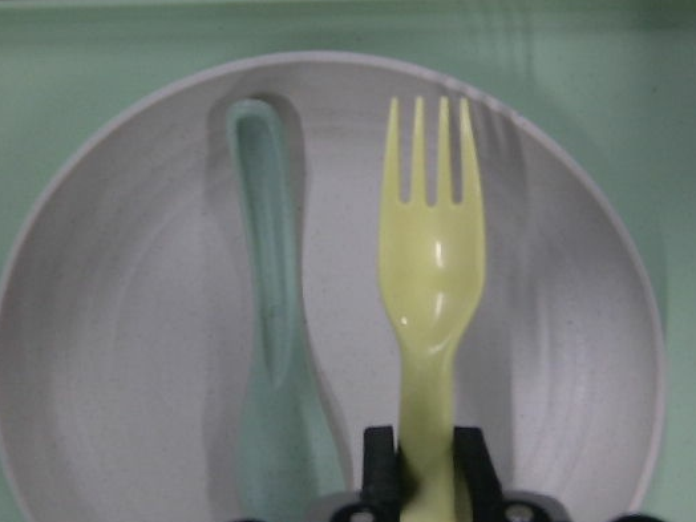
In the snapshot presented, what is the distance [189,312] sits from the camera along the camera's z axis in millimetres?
204

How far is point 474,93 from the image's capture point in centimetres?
16.7

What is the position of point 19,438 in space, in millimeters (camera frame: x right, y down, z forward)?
(-100, 54, 193)

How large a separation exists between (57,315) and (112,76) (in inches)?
3.00

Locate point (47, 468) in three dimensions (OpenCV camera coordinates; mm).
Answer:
(-94, 65, 200)

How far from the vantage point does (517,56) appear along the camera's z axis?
18.8cm

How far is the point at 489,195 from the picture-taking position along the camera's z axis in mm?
191

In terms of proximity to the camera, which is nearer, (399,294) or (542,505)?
(542,505)

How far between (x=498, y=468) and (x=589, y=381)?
0.043 metres

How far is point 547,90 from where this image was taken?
190 mm

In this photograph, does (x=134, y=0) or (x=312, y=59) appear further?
(x=134, y=0)

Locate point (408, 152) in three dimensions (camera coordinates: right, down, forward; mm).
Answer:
(17, -31, 175)

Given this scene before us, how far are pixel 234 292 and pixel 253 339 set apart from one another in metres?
0.016

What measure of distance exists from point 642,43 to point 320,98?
0.334 feet

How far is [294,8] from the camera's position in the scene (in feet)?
0.617

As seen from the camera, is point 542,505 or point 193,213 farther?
point 193,213

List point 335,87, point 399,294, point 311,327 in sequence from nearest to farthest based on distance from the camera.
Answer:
point 399,294 → point 335,87 → point 311,327

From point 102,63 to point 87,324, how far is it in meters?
0.083

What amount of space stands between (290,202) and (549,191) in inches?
3.08

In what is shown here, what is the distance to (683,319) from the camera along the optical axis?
7.90 inches

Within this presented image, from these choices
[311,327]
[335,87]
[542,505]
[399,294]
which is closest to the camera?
[542,505]

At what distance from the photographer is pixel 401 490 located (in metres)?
0.151

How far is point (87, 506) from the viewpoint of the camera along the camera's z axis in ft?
0.682
